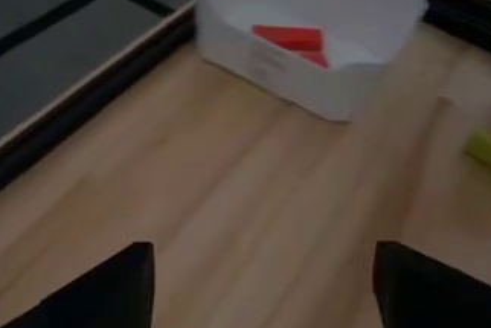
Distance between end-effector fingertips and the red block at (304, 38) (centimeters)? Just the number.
44.6

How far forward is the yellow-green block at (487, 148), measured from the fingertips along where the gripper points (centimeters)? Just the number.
34.3

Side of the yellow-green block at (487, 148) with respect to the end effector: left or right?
right

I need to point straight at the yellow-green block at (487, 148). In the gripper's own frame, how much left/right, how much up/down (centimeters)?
right: 23.5, then down: 7.2

